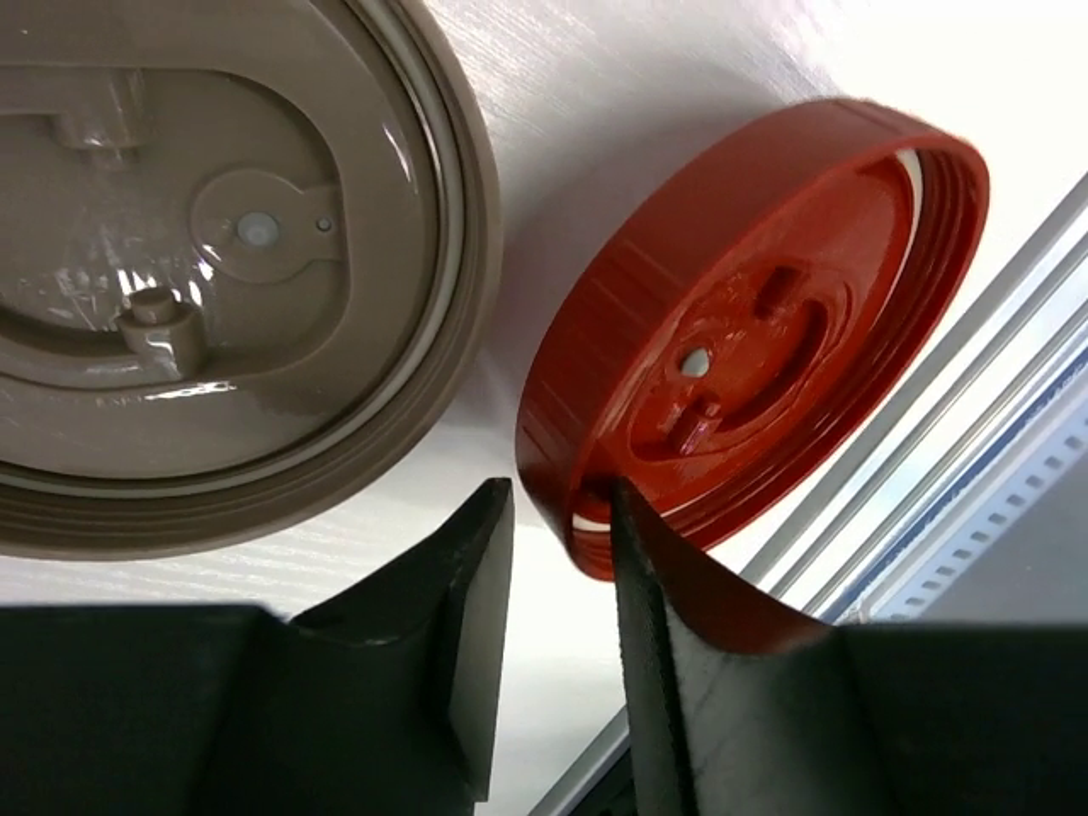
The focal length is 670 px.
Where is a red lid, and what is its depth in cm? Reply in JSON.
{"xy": [765, 298], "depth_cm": 13.8}
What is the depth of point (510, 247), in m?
0.135
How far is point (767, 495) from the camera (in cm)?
18.7
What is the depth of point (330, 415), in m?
0.132
